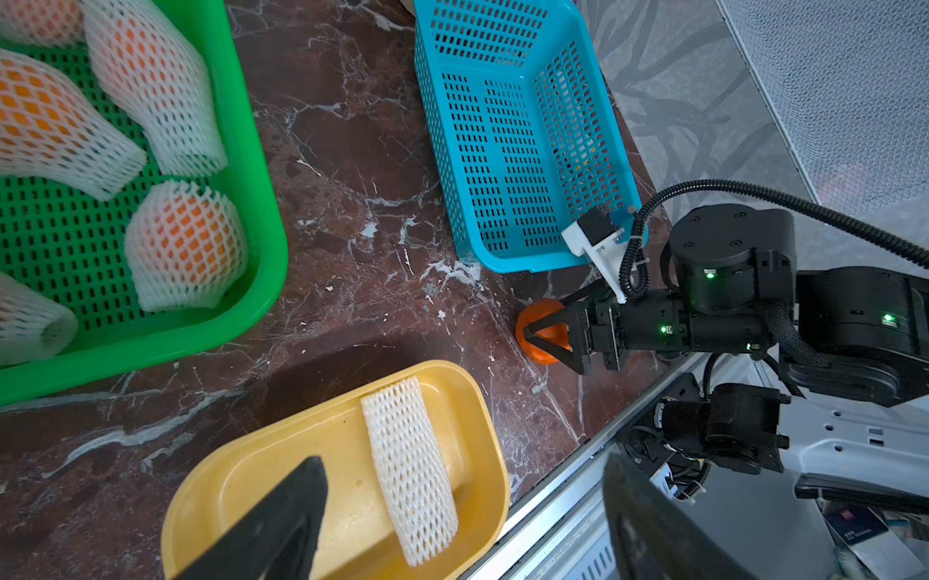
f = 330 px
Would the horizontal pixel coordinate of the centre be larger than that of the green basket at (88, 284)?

yes

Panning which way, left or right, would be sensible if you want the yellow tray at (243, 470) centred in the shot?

left

